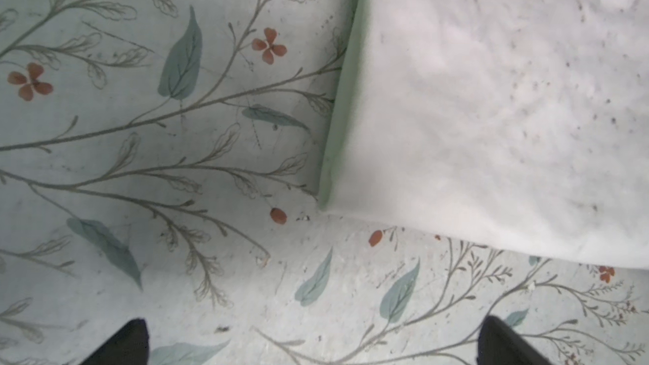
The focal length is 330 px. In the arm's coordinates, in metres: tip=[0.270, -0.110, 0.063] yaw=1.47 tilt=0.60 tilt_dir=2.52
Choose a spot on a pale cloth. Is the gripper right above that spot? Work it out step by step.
Pale cloth: at (517, 118)
Where the gripper would land: (269, 279)
Error right in the picture: about 0.125 m
Error up in the picture: about 0.067 m
Picture right, in the arm's axes = (cos(yaw), sin(yaw)) = (cos(1.47), sin(1.47)) = (0.101, 0.995)
Picture up, in the arm's axes = (-sin(yaw), cos(yaw)) = (-0.995, 0.101)
Move = error right * picture right + error up * picture up = 0.125 * (0.101, 0.995) + 0.067 * (-0.995, 0.101) = (-0.054, 0.131) m
Target = tip + move = (0.270, -0.110) + (-0.054, 0.131) = (0.216, 0.021) m
Length of the move = sqrt((-0.054)^2 + 0.131^2) = 0.142 m
Lined up (within 0.02 m)? 0.142 >= 0.02, so no
